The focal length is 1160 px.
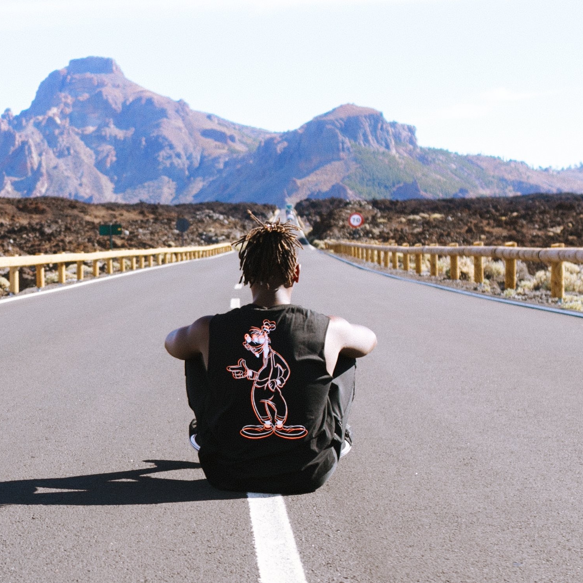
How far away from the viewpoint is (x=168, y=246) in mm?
70398

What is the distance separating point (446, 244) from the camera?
181 feet

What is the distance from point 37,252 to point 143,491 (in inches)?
2193

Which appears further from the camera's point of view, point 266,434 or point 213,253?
point 213,253

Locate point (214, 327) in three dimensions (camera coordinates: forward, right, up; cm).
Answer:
(570, -38, -18)

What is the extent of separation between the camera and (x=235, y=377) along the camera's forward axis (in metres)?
5.63

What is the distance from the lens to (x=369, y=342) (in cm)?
602

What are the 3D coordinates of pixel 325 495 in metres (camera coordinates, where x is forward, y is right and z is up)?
(5.94, 0.17, -1.05)

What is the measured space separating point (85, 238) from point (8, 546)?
76253mm

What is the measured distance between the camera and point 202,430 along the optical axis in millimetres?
5889

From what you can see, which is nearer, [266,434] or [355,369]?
[266,434]

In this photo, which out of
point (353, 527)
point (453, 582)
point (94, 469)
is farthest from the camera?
point (94, 469)

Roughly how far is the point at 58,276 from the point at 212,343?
29871 mm

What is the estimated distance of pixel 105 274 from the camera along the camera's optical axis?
1711 inches

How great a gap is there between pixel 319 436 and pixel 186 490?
2.52 ft

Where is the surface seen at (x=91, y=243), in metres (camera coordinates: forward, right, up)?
(74.67, -12.91, 3.06)

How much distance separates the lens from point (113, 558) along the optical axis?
15.6 ft

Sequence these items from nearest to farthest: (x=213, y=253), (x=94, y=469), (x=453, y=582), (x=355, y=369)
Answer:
(x=453, y=582), (x=94, y=469), (x=355, y=369), (x=213, y=253)

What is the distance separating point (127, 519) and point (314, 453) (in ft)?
3.41

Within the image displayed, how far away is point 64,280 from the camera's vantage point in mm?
33294

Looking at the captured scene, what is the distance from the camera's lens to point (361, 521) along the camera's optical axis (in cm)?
540

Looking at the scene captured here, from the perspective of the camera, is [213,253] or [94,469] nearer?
[94,469]

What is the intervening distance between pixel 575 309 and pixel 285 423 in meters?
14.9
